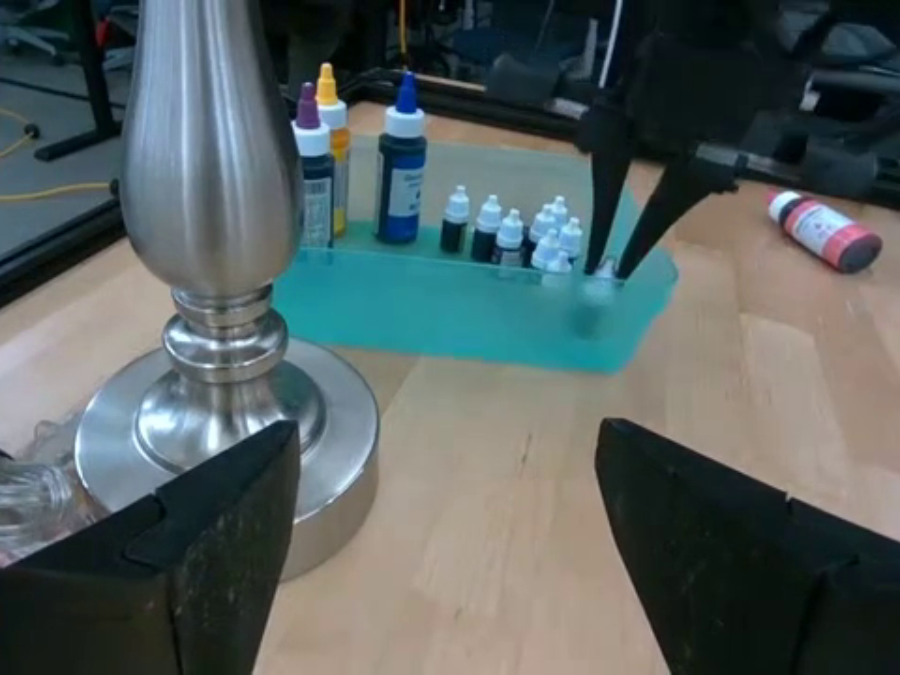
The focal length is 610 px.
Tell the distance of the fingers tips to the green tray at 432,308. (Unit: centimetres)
23.3cm.
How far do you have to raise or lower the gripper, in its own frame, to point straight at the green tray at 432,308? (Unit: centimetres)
4.2cm down.
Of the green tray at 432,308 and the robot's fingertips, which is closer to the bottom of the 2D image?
The robot's fingertips.
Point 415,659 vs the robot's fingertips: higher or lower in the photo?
Lower.
